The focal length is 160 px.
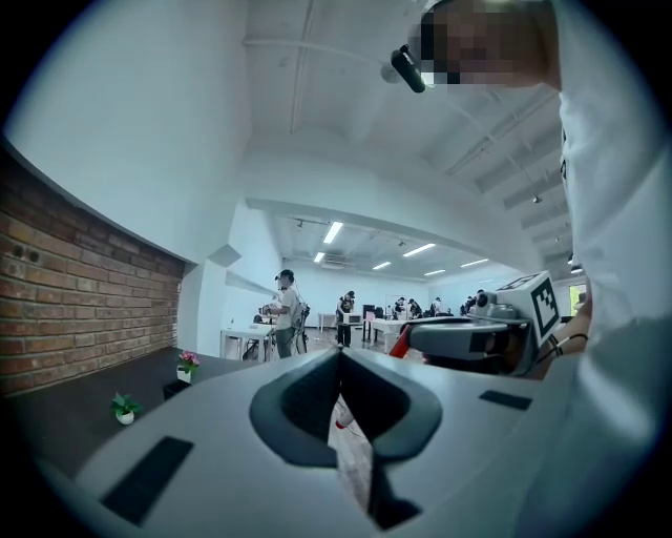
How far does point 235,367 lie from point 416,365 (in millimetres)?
1151

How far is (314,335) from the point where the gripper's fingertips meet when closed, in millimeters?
5064

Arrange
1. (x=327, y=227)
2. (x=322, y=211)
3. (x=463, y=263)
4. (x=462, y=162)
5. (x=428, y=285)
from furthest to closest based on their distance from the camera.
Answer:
(x=428, y=285), (x=463, y=263), (x=327, y=227), (x=462, y=162), (x=322, y=211)

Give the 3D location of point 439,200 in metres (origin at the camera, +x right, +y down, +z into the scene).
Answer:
(1.551, -1.036, 2.029)

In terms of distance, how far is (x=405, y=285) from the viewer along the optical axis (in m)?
5.169

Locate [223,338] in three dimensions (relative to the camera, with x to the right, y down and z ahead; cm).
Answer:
(-144.9, 89.8, 167.8)

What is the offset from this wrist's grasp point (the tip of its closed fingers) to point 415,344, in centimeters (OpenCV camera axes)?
(7.0, 2.1, 2.9)

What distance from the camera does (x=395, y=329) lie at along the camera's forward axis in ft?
12.043

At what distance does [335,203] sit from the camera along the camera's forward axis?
1571mm

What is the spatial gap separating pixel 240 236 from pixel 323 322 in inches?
155.82

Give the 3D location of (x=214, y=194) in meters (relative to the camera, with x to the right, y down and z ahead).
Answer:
(-1.045, -0.637, 1.091)

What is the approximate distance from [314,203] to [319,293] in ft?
11.997

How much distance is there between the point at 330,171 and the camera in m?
1.624

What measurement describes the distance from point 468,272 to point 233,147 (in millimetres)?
6410

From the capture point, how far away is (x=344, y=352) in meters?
0.102

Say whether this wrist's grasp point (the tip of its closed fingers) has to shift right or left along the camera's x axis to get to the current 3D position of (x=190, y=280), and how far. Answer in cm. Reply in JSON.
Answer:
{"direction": "left", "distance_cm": 117.3}

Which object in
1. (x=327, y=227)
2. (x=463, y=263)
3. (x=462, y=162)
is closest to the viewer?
(x=462, y=162)

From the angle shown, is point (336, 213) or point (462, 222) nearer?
point (336, 213)

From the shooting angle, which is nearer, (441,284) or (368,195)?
(368,195)

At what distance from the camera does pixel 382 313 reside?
15.583 feet

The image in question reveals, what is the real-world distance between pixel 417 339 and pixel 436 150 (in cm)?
286.3

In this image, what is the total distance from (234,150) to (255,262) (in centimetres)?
180.6

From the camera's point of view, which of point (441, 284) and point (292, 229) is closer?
point (292, 229)

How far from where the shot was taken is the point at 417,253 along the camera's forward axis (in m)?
4.514

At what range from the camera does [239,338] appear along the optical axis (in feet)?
7.323

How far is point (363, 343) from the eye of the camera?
445.2 cm

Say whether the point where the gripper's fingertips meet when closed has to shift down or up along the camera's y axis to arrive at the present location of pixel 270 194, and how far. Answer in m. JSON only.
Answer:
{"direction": "up", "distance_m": 0.785}
